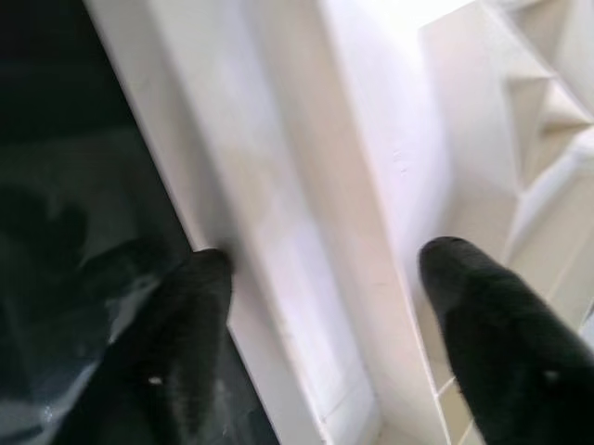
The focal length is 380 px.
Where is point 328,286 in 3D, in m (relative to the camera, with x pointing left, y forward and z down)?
(-0.009, 0.123, 0.022)

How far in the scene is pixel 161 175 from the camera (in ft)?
0.359

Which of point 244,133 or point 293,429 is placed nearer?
point 244,133

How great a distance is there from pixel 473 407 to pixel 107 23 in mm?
115

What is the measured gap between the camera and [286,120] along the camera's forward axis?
10.4 centimetres

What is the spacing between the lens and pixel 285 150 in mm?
104

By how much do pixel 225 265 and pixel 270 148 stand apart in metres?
0.034

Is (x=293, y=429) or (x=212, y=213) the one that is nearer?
(x=212, y=213)

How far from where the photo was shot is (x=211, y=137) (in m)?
0.090

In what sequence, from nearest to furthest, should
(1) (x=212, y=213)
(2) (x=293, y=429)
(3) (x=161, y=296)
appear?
(3) (x=161, y=296) < (1) (x=212, y=213) < (2) (x=293, y=429)

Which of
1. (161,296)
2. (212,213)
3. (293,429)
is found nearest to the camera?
(161,296)

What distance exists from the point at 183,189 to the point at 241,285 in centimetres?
2.9

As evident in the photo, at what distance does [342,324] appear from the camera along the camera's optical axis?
0.131m

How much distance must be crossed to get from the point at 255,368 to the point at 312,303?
0.090 feet

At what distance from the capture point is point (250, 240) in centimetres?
9.6

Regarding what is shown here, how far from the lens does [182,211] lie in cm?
10.3

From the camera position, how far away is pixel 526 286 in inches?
2.83

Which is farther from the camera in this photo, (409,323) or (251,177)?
(409,323)

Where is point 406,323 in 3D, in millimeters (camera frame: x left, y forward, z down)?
(-36, 128, 35)

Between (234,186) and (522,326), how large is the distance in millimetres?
67

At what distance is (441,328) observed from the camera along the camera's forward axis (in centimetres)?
9.0

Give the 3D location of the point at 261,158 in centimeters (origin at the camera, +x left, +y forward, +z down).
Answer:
(1.0, 9.9, -1.6)
